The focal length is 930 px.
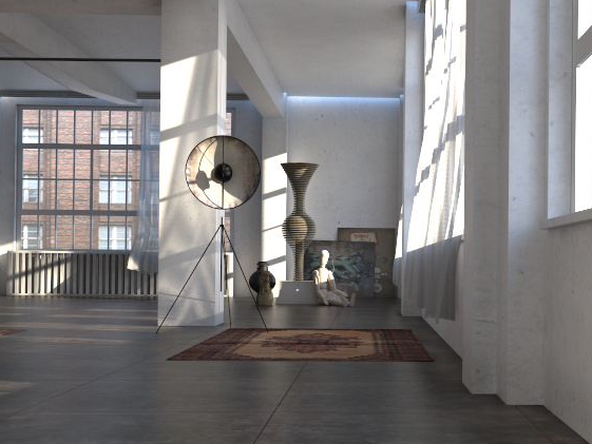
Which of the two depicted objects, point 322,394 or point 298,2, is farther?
point 298,2

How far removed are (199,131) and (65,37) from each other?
5.38 metres

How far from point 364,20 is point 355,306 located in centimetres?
439

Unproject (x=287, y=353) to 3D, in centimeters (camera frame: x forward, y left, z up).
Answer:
(674, 6, -95)

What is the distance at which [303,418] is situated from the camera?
3960 millimetres

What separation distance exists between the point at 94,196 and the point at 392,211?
19.3 feet

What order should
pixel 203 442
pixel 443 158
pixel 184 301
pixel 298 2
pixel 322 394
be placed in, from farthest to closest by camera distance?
pixel 298 2 → pixel 184 301 → pixel 443 158 → pixel 322 394 → pixel 203 442

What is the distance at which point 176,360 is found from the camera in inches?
251

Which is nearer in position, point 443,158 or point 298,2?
point 443,158

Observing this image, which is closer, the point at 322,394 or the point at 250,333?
the point at 322,394

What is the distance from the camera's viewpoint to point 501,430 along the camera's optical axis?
3605 mm

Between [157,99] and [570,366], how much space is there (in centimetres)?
1594

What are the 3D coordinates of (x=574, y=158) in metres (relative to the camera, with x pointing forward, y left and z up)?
(4.15, -1.26, 0.29)

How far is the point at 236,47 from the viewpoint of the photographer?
491 inches

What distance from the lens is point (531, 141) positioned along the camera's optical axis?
4.33 metres

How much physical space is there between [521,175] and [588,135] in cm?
47

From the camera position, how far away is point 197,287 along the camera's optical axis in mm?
9863

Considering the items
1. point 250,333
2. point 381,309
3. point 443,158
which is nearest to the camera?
point 443,158

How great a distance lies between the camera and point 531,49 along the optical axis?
4.35m

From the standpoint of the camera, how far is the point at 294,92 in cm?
1828

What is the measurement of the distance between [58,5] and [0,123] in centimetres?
957

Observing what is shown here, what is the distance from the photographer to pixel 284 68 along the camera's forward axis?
1606cm

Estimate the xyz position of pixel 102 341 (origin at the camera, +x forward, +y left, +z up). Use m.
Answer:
(7.94, 1.58, -0.99)
